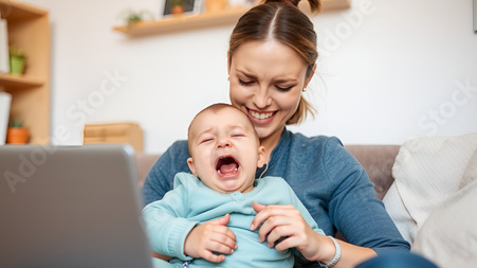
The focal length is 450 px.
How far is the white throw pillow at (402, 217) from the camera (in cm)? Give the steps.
Endpoints: (387, 190), (413, 241)
Real size ≈ 16.4 cm
Size in pixels = √((413 - 387)² + (241 - 190)²) = 57 px
Depth = focal length · real size / size in pixels = 450 · 16.4 / 57 = 129.5 cm
